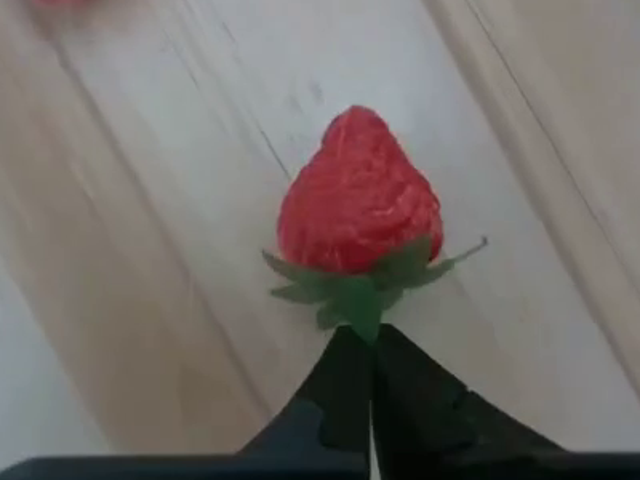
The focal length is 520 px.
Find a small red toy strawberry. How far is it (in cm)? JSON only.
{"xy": [362, 210], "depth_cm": 9.3}
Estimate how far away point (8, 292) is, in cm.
11.4
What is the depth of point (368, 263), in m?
0.095
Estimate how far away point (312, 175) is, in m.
0.099
